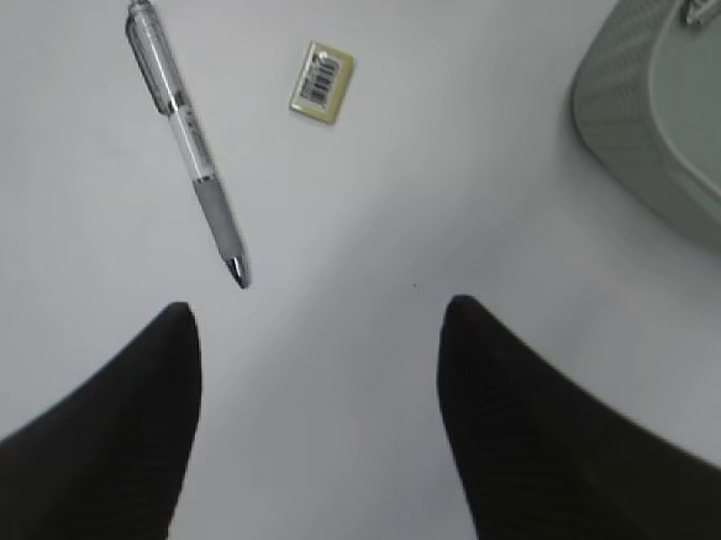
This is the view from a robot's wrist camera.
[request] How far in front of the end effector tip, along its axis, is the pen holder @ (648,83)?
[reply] approximately 10.9 cm
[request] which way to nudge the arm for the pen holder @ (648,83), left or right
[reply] right
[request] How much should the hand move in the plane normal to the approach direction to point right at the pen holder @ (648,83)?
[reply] right by 11.5 cm; up by 2.9 cm
